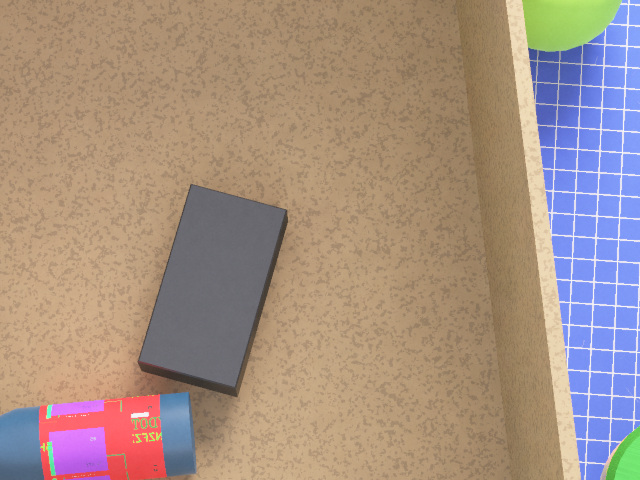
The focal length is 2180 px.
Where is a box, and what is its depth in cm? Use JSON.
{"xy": [213, 290], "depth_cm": 114.6}
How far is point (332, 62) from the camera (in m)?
1.206
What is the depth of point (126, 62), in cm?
120.5
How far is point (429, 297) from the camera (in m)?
1.176
